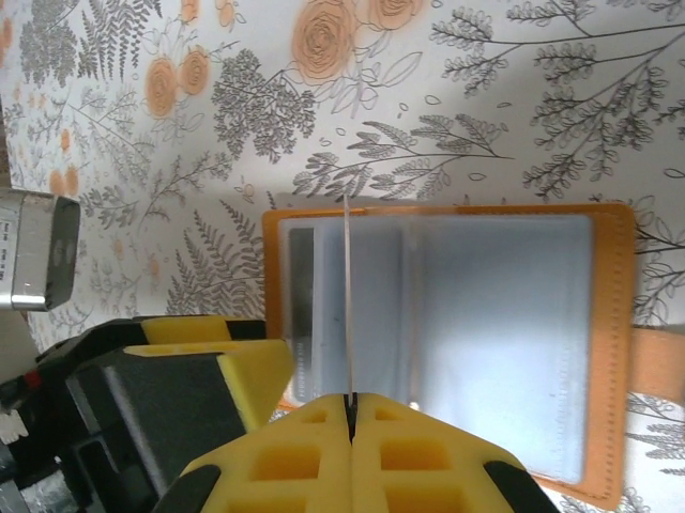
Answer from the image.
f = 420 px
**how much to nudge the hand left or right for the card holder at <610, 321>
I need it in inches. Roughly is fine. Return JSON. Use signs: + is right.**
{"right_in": 3}

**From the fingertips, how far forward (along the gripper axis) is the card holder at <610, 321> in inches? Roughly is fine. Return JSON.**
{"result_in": 2}

